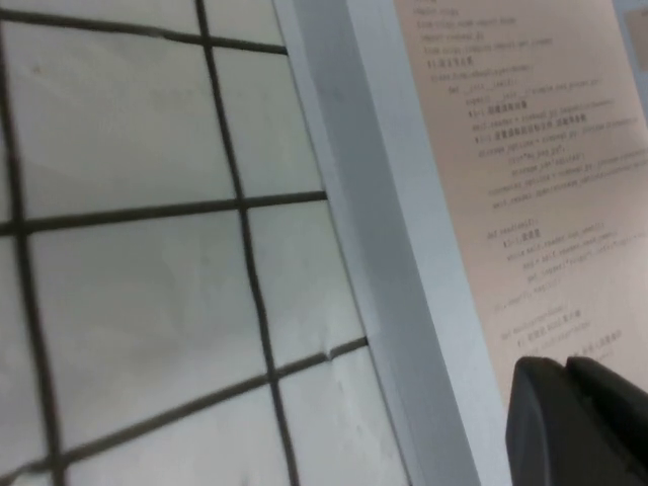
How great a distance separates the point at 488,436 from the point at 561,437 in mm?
139

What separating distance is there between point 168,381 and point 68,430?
24 mm

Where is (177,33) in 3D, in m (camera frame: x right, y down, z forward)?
(-0.039, -0.060, 0.169)

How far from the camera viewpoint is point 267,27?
191 millimetres

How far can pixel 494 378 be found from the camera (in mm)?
223

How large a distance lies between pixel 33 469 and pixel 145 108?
8.8 centimetres

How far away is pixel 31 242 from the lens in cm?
13.2

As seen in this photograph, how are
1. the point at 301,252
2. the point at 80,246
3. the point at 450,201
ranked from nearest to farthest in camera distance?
1. the point at 80,246
2. the point at 301,252
3. the point at 450,201

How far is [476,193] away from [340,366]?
101mm

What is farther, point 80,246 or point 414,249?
point 414,249

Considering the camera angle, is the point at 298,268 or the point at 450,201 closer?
the point at 298,268

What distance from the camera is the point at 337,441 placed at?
173 mm

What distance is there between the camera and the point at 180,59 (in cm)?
16.7

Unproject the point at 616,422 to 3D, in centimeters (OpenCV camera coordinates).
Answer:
(4.3, 2.5, 8.9)

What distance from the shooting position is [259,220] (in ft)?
0.564

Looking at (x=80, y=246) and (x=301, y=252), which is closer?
(x=80, y=246)

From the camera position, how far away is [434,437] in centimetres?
20.3

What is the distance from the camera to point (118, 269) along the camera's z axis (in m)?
0.142

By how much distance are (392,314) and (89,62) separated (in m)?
0.115

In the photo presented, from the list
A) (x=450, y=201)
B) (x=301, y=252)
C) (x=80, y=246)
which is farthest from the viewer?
(x=450, y=201)

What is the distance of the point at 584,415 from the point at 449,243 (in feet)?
0.450

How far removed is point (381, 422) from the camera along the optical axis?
7.27 inches

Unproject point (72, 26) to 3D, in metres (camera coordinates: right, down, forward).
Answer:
(-0.060, -0.054, 0.150)
